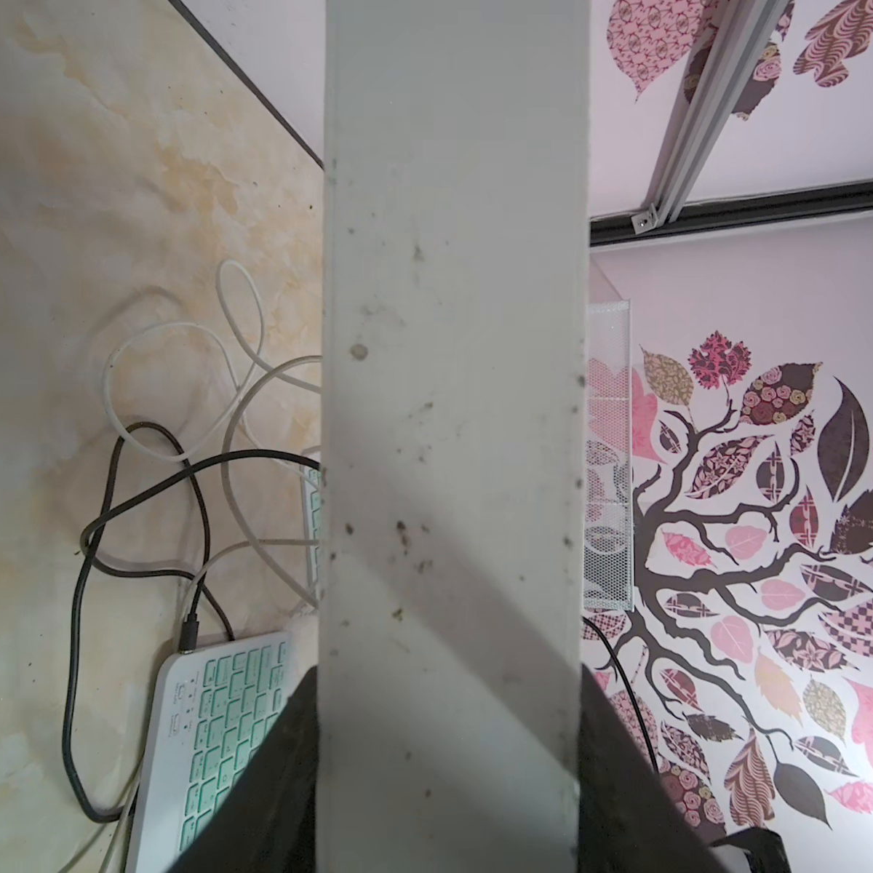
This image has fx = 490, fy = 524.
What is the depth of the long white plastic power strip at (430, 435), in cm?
7.2
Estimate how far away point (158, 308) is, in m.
0.314
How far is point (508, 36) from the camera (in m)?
0.072
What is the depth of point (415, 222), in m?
0.072
